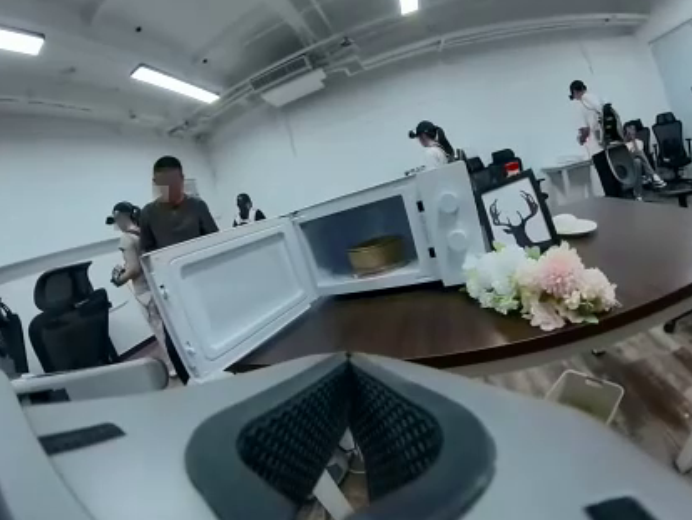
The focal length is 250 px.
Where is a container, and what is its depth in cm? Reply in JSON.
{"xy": [373, 254], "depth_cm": 65.7}
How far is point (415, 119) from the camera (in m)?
3.615
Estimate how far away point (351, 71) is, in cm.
342.5
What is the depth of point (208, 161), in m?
4.618
